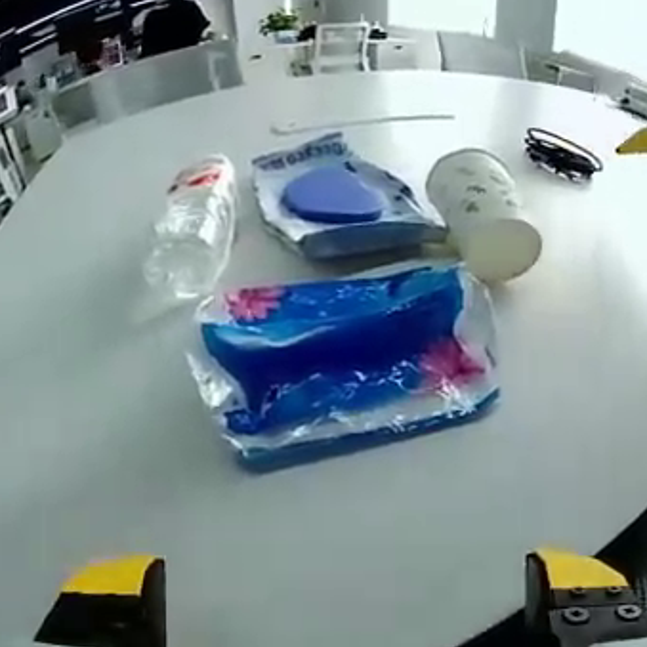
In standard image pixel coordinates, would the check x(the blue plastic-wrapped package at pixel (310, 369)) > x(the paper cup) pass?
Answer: no
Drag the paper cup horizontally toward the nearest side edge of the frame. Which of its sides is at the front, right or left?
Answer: right
